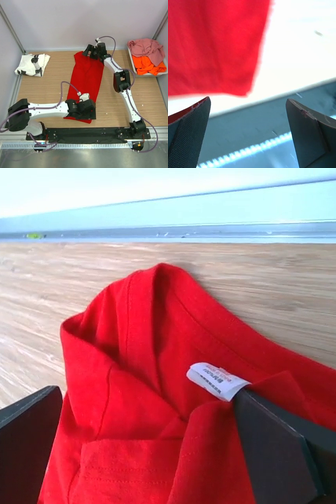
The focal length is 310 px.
Q: Lateral shift needed to align the end effector with the white neck label located at column 216, row 380?
A: 33 millimeters to the right
